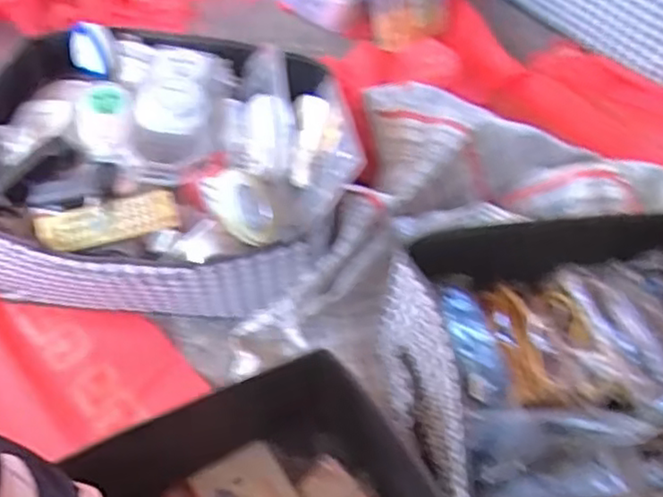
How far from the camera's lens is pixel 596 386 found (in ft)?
2.238

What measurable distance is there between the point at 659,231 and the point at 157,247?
1.817 ft

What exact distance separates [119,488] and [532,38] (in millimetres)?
989

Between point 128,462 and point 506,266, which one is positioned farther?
point 506,266

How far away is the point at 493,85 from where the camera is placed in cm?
117.0

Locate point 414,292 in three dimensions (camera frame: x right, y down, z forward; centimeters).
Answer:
(8.5, 4.5, 70.1)

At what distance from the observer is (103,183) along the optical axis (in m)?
0.747

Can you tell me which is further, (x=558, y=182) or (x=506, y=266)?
(x=558, y=182)

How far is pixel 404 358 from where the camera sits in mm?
727

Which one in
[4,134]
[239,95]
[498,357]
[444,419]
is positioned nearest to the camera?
[444,419]

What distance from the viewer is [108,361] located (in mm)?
831

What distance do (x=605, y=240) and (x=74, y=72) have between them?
0.706 meters

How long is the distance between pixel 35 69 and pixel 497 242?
2.156ft

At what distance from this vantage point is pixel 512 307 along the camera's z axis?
770 millimetres

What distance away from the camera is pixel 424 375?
687 millimetres

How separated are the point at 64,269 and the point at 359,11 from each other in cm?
68.7

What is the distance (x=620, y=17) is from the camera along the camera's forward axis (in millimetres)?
1149

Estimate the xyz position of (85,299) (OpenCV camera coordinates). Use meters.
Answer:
(-0.301, 0.062, 0.840)

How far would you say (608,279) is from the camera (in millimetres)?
791

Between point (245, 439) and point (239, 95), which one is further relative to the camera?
point (239, 95)

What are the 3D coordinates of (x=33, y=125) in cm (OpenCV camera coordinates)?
(-35.6, -14.7, 81.8)

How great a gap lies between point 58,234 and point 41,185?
63 millimetres

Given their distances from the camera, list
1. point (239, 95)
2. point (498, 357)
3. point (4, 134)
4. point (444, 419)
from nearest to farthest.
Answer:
1. point (444, 419)
2. point (498, 357)
3. point (4, 134)
4. point (239, 95)
